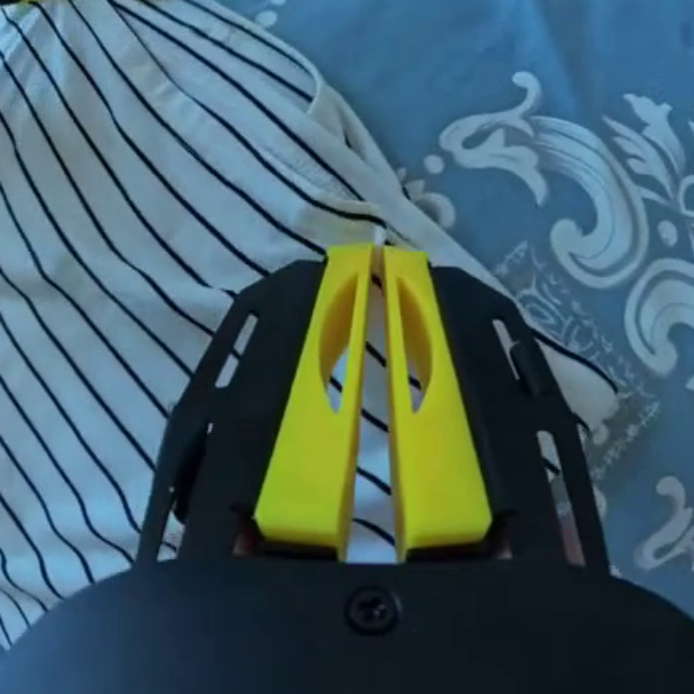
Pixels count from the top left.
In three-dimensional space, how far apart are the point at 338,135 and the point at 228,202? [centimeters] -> 7.7cm
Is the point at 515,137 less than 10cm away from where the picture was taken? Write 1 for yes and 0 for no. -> 0
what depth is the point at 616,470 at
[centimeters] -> 22.9cm
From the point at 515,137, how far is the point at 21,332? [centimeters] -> 35.0cm
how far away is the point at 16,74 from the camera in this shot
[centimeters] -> 27.8cm
